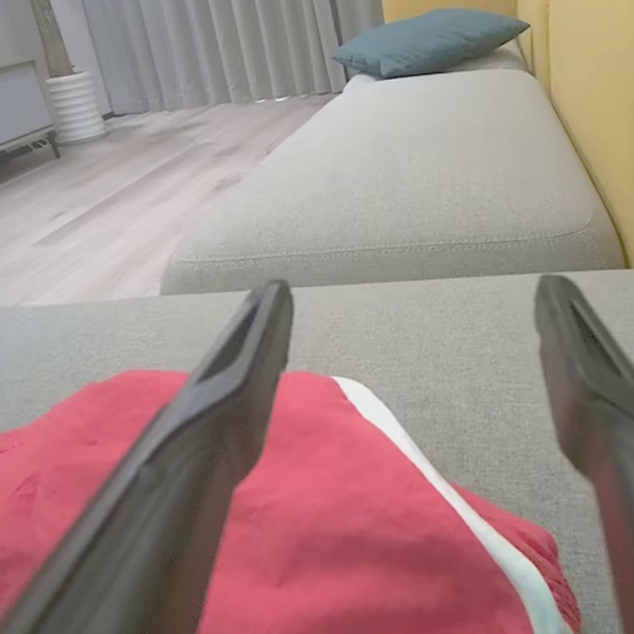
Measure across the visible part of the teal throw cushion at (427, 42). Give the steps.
Real span ~ 50.6 cm
Opposite edges: (348, 66), (511, 18)
Span in pixels = sqrt((511 - 348)**2 + (66 - 18)**2) = 170 px
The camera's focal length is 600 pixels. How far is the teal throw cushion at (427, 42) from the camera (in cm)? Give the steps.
Distance from the camera = focal length * real span / span in pixels = 600 * 50.6 / 170 = 178.6 cm
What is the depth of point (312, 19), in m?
3.71
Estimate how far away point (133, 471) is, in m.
0.07
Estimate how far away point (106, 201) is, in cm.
222.8
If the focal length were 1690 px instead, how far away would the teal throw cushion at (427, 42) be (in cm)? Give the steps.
Distance from the camera = focal length * real span / span in pixels = 1690 * 50.6 / 170 = 503.0 cm
